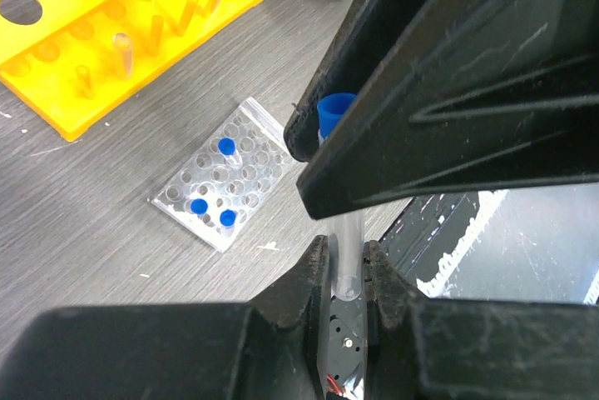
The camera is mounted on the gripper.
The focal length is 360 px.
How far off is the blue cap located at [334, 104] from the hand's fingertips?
7.1 cm

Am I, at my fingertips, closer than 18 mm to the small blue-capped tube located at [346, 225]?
no

